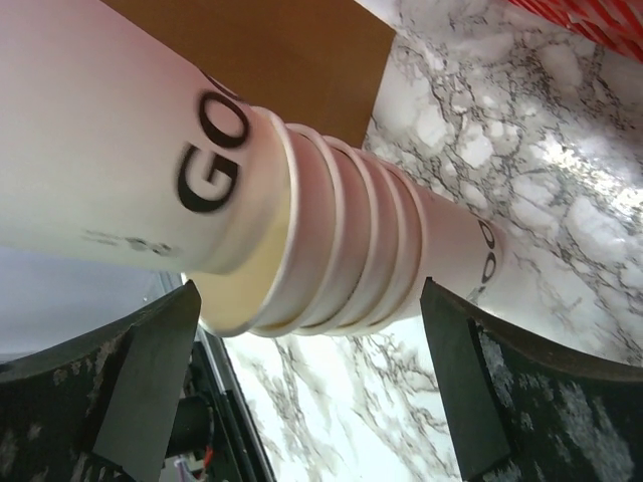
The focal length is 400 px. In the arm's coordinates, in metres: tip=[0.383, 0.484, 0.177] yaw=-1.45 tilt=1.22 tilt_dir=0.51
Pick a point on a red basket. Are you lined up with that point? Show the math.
Red basket: at (610, 22)
Spot straight below the gripper: (308, 295)
Gap right in the picture ≈ 0.094 m
Gap up in the picture ≈ 0.107 m
Picture right, in the arm's axes = (cos(yaw), sin(yaw)) = (cos(-1.45), sin(-1.45)) = (0.121, -0.993)
Picture up, in the arm's axes = (-sin(yaw), cos(yaw)) = (0.993, 0.121)
Move = gap right · picture right + gap up · picture up = 0.094 · (0.121, -0.993) + 0.107 · (0.993, 0.121) = (0.118, -0.080) m
Goal = tip + move = (0.383, 0.484) + (0.118, -0.080) = (0.501, 0.404) m
Length of the move = √(0.118² + (-0.080)²) = 0.143 m
Lined up (within 0.02 m)? 0.143 ≥ 0.02, so no
